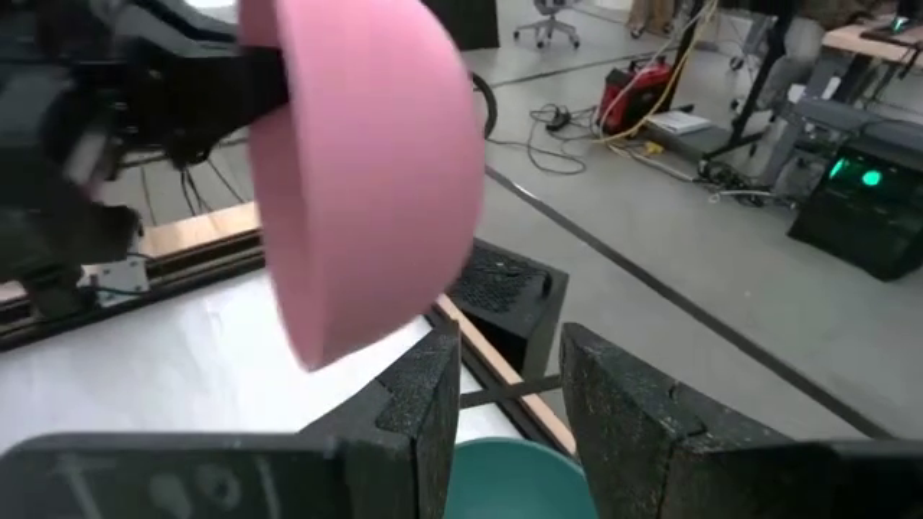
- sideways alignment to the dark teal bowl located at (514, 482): Right: 20 mm.
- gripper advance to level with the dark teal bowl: 146 mm.
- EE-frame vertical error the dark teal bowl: Down: 193 mm.
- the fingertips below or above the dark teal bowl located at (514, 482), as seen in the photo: Above.
